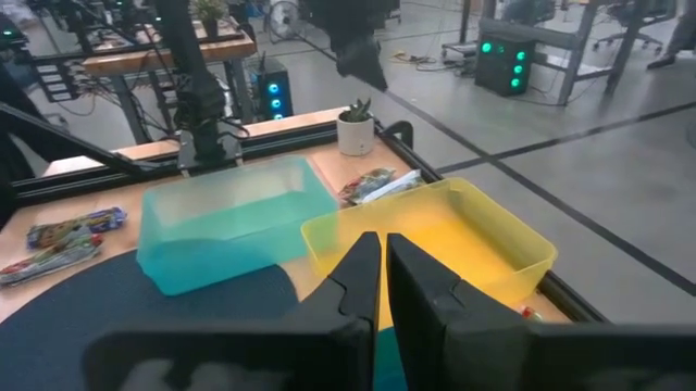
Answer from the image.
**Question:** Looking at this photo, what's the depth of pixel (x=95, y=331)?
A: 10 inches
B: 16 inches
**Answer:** B

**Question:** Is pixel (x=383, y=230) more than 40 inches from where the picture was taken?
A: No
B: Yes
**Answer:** A

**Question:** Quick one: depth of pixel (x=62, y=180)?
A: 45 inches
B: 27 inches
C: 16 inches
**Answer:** B

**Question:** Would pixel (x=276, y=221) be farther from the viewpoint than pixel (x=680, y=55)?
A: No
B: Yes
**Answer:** A

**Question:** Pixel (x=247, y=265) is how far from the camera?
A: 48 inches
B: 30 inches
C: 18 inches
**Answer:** C

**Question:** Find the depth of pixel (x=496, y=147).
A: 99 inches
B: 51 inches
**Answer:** A

